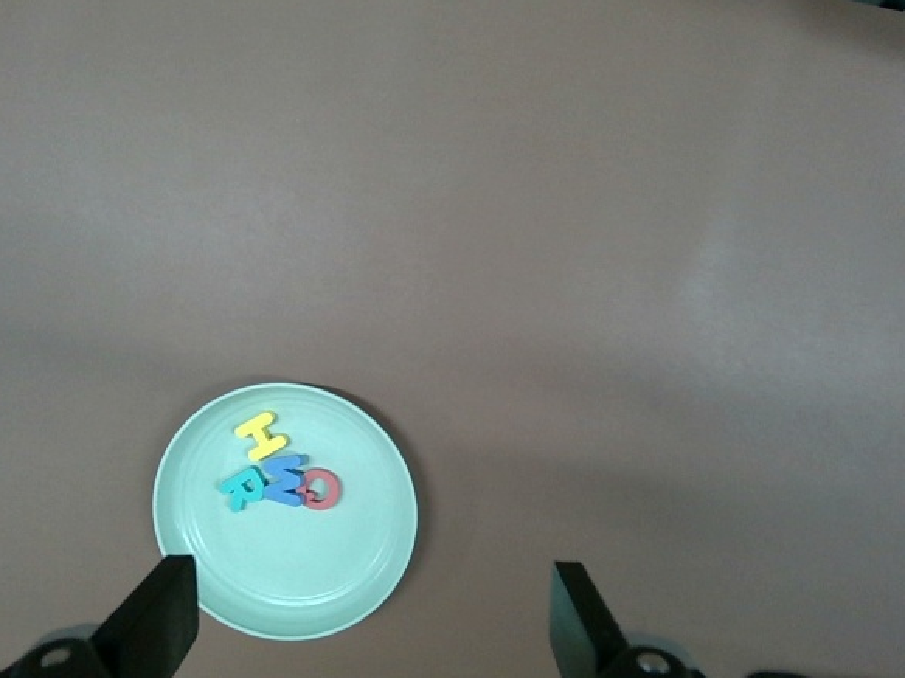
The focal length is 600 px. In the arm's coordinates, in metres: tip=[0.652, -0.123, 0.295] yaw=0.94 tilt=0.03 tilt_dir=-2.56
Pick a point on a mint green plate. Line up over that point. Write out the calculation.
Mint green plate: pixel (286, 573)
Going straight down, the gripper lands at: (411, 413)
Offset right in the image ≈ -0.101 m
Offset up in the image ≈ -0.126 m
Image right, in the arm's axes = (cos(yaw), sin(yaw)) = (cos(0.94), sin(0.94)) = (0.590, 0.808)
Image up, in the arm's axes = (-sin(yaw), cos(yaw)) = (-0.808, 0.590)
Move = offset right × image right + offset up × image up = -0.101 × (0.590, 0.808) + (-0.126) × (-0.808, 0.590) = (0.042, -0.156) m
Target = tip + move = (0.652, -0.123) + (0.042, -0.156) = (0.694, -0.279) m
Distance to move = √(0.042² + (-0.156)²) = 0.162 m
Lined up before the move (within 0.02 m)? 0.162 ≥ 0.02, so no
